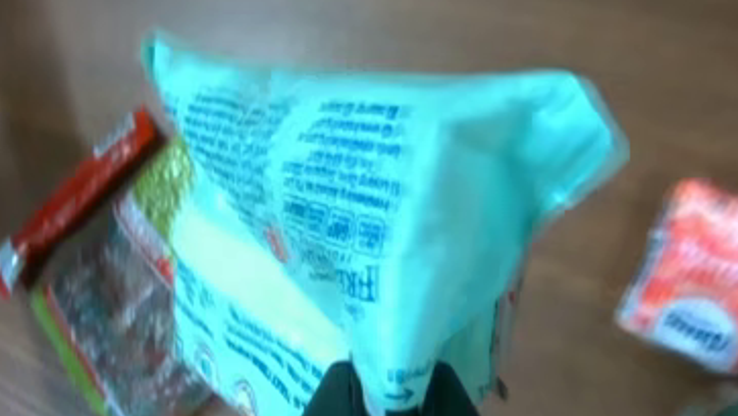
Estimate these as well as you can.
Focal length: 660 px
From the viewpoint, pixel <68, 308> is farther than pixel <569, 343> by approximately 0.083 m.
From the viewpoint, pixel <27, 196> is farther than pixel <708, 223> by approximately 0.184 m.
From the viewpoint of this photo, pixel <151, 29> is 0.445 m away.
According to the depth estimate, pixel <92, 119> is 0.454 m from the camera.
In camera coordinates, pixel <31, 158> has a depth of 0.470 m.
